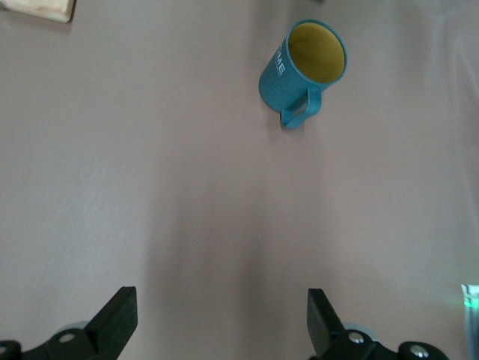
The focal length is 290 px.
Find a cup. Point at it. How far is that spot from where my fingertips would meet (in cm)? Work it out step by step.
Where the fingertips would meet: pixel (223, 293), depth ≈ 16.4 cm
Cup: pixel (292, 94), depth ≈ 36.0 cm
Ahead = object depth - fingertip depth = 36.0 - 16.4 = 19.6 cm
Right of the fingertips ≈ 7.3 cm
Down from the fingertips ≈ -17.3 cm
Straight-line distance = √(ahead² + right² + down²) = √(19.6² + 7.3² + (-17.3)²) = 27.1 cm
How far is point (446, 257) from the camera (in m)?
0.458
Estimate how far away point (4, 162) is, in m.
0.302
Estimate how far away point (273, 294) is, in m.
0.365
